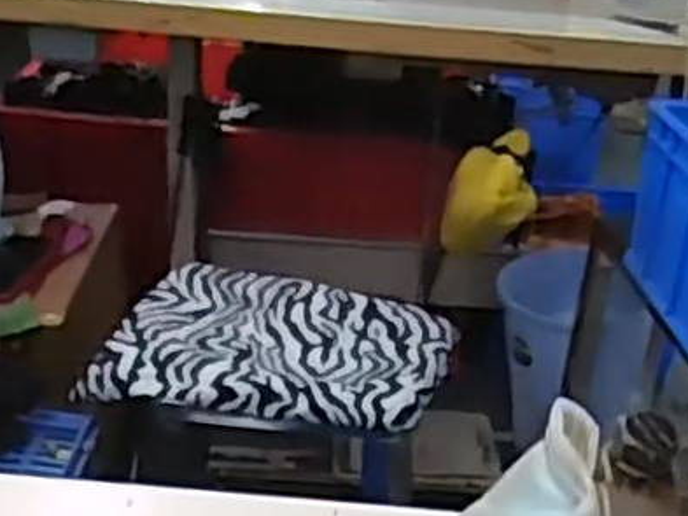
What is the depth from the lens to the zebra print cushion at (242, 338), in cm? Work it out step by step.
Opposite edges: (111, 333), (449, 374)
Real span across the line of sight ≈ 37.8 cm
Apparent span = √((449 − 111)² + (374 − 333)²) = 340 px
Focal length ≈ 1160 px
Distance from the camera = focal length × real span ÷ apparent span = 1160 × 37.8 ÷ 340 = 129.0 cm
